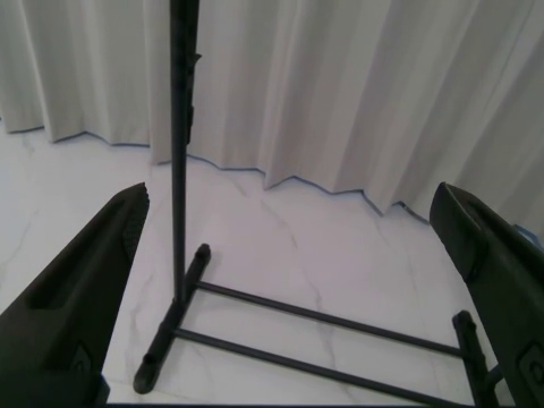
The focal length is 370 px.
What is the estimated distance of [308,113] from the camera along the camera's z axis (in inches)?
47.22

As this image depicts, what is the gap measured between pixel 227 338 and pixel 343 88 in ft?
2.613

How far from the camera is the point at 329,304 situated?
3.188 ft

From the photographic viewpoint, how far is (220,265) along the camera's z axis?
1.010m

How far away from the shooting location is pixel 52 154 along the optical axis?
1259mm

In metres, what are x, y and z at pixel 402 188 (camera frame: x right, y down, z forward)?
(0.449, -0.052, 1.266)

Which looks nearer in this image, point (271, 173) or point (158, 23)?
point (158, 23)

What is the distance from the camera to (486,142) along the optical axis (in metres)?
1.147

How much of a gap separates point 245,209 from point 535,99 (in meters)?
0.920

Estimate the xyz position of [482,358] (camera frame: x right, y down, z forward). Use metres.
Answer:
(0.497, 0.366, 0.870)

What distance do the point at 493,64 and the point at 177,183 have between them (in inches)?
36.90

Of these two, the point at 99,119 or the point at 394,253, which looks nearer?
the point at 394,253

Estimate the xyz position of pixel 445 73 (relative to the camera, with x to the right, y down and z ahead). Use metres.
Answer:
(0.481, -0.362, 1.021)

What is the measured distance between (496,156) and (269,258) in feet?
2.648

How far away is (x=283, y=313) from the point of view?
0.927m

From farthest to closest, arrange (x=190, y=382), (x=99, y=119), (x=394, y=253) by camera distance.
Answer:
(x=99, y=119) > (x=394, y=253) > (x=190, y=382)

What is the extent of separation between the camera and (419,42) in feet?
3.386

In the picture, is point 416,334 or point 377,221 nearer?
point 416,334

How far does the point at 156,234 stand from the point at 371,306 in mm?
634

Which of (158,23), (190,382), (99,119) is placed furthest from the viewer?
(99,119)

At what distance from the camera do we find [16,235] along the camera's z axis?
96.3cm

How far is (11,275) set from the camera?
86.9cm

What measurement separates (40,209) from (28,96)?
1.599ft
